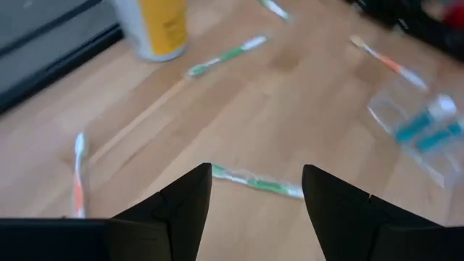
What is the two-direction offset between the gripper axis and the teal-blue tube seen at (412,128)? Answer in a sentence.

You'd move 28.7 cm to the right and 7.0 cm down.

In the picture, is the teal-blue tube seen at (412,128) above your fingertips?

Yes.

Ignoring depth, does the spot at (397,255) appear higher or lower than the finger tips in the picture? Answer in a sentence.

In the picture, the spot at (397,255) appears lower than the finger tips.

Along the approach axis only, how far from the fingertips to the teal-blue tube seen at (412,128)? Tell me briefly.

27.1 cm along the approach axis.

